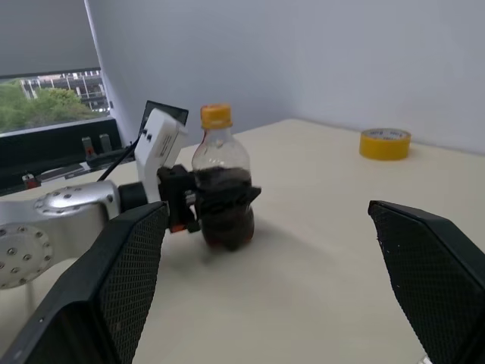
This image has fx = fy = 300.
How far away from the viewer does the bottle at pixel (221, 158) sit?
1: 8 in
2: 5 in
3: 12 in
3

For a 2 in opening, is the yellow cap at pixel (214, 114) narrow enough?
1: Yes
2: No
1

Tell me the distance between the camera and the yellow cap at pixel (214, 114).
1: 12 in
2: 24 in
1

